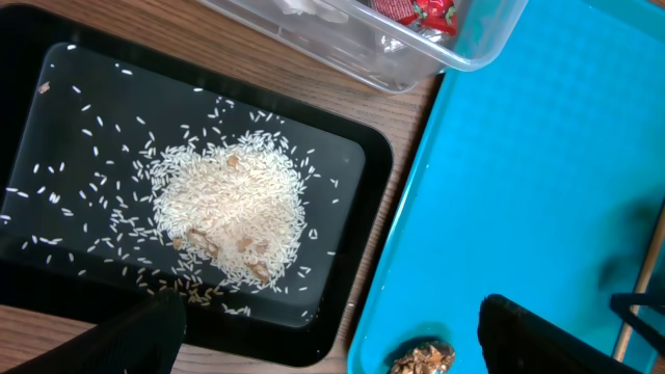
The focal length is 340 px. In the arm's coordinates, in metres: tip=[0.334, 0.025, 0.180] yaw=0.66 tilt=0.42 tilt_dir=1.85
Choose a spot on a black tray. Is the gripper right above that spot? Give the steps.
Black tray: pixel (281, 338)
Where the gripper would land: (295, 213)
Error right in the image ≈ -0.012 m
Error up in the image ≈ -0.102 m
Image right, in the arm's axes = (cos(yaw), sin(yaw)) = (cos(0.66), sin(0.66)) = (0.790, 0.613)
Image up, in the arm's axes = (-sin(yaw), cos(yaw)) = (-0.613, 0.790)
Move = error right × image right + error up × image up = -0.012 × (0.790, 0.613) + (-0.102) × (-0.613, 0.790) = (0.053, -0.088) m
Goal = tip + move = (0.334, 0.025) + (0.053, -0.088) = (0.387, -0.063) m
Distance to move = √(0.053² + (-0.088)²) = 0.103 m
Lined up (within 0.02 m)? 0.103 ≥ 0.02, so no
